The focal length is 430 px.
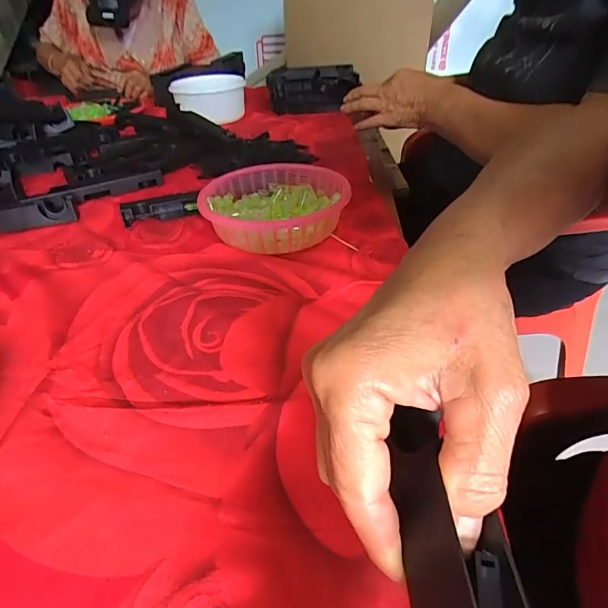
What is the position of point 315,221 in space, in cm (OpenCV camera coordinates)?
(1.2, -8.4, 44.4)

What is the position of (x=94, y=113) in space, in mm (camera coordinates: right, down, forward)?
(-447, -406, 920)

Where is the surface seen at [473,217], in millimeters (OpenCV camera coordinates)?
(74, -38, 194)

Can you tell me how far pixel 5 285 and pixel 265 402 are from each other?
1.053 ft

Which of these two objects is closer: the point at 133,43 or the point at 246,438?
the point at 246,438

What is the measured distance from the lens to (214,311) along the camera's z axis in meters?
0.392

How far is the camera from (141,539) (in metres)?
0.229

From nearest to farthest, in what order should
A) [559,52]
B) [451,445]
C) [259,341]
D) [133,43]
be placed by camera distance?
[451,445]
[259,341]
[559,52]
[133,43]

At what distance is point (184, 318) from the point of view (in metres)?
0.387

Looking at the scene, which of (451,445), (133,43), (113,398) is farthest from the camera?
(133,43)

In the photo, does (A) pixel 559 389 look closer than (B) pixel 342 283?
Yes

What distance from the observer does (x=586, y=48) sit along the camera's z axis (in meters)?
0.446

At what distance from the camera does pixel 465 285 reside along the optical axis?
0.538 ft

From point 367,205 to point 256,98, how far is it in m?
0.678

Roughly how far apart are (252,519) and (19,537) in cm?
12.8

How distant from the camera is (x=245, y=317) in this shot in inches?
15.09

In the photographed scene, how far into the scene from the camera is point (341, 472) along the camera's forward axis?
0.152 metres

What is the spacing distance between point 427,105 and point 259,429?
19.62 inches

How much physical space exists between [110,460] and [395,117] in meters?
0.593

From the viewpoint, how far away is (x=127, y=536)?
9.07 inches

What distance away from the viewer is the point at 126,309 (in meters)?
0.404

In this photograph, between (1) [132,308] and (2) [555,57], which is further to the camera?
(2) [555,57]

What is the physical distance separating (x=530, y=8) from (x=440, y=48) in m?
1.853
